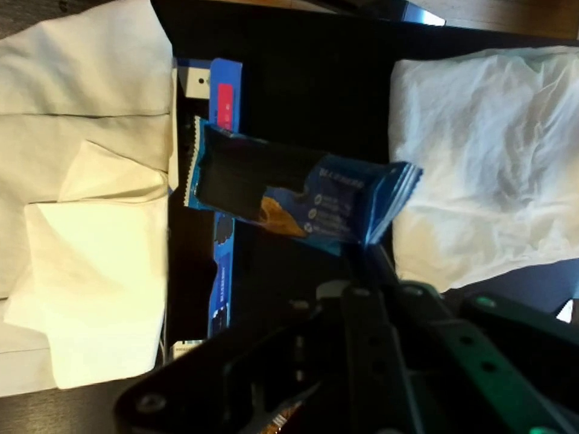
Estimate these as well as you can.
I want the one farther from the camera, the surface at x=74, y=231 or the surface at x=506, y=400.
The surface at x=74, y=231
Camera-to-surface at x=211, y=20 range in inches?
15 in
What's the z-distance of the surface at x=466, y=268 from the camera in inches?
19 in
